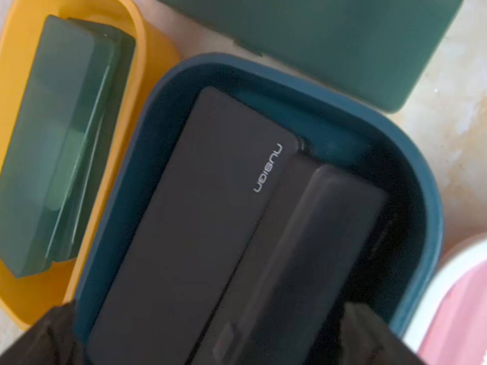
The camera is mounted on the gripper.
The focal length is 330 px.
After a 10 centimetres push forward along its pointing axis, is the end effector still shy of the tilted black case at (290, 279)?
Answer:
No
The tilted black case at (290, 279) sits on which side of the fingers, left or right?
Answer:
Right
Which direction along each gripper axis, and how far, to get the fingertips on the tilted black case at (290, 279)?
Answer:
4.1 centimetres right / 4.2 centimetres down / 5.1 centimetres forward
